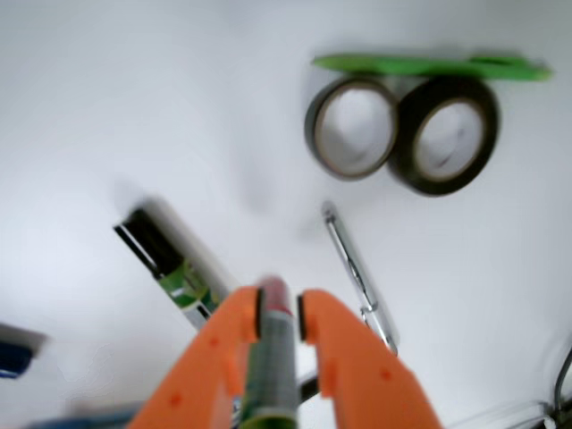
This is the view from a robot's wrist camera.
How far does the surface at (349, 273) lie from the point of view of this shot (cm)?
21 cm
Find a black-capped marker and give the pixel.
(166, 260)
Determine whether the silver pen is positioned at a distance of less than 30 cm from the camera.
yes
